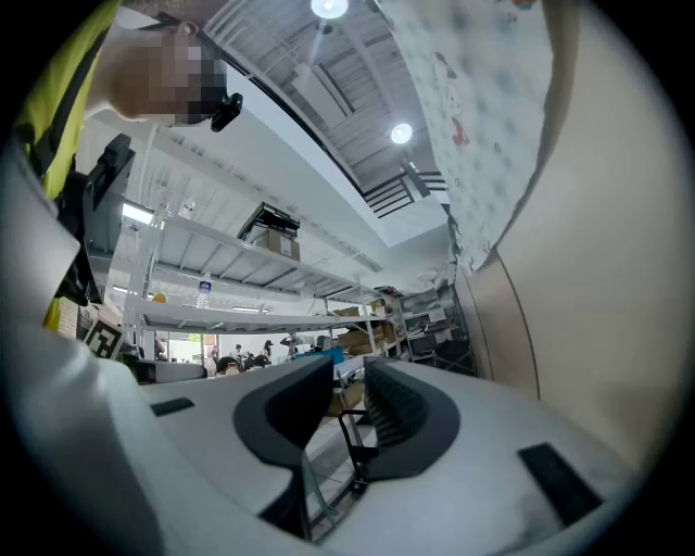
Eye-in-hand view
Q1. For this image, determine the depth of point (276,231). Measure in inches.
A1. 46.1 inches.

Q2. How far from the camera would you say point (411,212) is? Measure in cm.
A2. 251.6 centimetres.

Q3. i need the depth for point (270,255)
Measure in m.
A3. 0.999 metres.

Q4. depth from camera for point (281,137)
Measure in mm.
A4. 869 millimetres.

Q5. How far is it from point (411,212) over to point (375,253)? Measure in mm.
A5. 920 millimetres.

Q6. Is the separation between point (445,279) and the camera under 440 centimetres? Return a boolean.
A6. True

